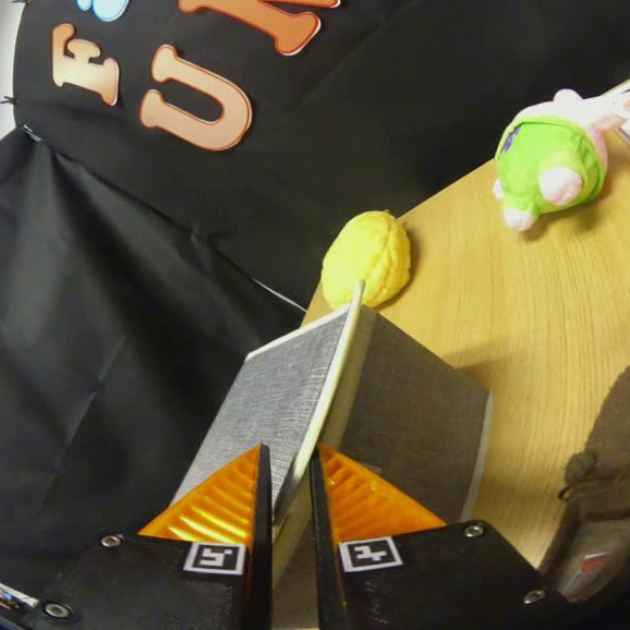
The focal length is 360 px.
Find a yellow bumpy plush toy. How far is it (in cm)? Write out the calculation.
Pixel: (370, 250)
Edge pixels: (324, 260), (410, 258)
Span in the image = √((410 − 324)² + (260 − 258)²) = 86 px
Real span ≈ 12.7 cm
Depth = focal length × real span ÷ span in the image = 360 × 12.7 ÷ 86 = 53.2 cm
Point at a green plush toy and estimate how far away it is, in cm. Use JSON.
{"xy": [554, 157], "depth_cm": 22.6}
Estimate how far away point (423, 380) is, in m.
0.224
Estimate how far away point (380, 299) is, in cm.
50.2
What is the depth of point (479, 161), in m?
0.531
